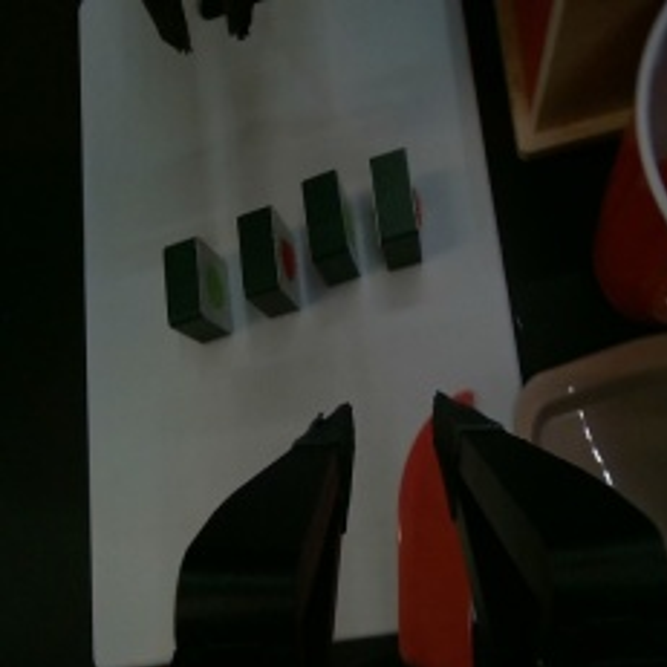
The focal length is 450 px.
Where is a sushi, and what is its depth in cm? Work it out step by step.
Position in the image: (327, 226)
Endpoints: (309, 232), (346, 225)
Apparent span = √((346 − 309)² + (232 − 225)²) = 38 px
Actual span ≈ 2.0 cm
Depth = focal length × actual span / apparent span = 450 × 2.0 / 38 = 23.7 cm
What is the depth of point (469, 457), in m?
0.11
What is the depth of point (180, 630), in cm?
7.0
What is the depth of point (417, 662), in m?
0.24
